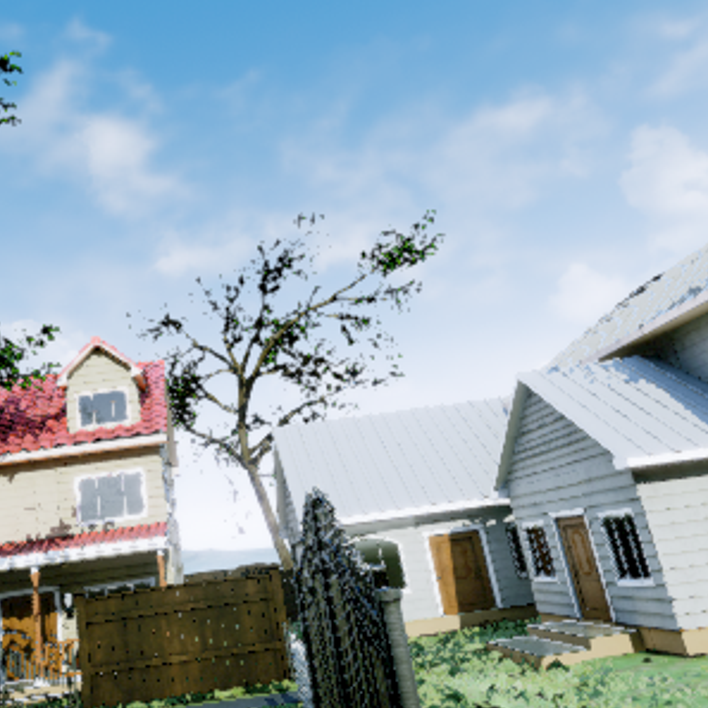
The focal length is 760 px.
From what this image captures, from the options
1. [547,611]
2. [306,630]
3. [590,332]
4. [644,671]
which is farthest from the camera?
[590,332]

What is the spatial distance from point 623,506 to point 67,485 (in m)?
13.9

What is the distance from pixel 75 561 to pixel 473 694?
11.3 m

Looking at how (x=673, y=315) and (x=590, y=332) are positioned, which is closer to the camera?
(x=673, y=315)

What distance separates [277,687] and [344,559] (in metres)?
9.78

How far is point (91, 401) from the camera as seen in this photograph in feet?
70.6

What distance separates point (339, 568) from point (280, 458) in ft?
53.0

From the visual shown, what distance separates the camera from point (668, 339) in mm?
19059

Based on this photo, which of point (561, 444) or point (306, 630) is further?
point (561, 444)

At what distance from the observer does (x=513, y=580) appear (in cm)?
2289

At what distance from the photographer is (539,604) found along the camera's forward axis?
20434mm

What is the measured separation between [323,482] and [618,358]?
29.0 feet

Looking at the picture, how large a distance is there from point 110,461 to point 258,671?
7484mm

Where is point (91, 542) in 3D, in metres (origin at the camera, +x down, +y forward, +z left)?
(4.85, 18.84, 6.79)

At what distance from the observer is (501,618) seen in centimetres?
2258

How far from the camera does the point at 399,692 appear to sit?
6.25 meters

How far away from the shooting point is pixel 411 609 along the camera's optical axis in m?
22.1

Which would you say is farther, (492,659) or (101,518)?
(101,518)

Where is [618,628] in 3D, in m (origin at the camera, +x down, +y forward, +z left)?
(5.38, 16.81, -4.94)

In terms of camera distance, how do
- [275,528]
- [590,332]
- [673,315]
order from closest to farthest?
[673,315] < [590,332] < [275,528]

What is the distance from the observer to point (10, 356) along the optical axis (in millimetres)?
22032

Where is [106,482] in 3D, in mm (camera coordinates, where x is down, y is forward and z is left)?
(3712, 21045, 7177)

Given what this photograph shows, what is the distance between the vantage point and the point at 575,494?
17715 mm
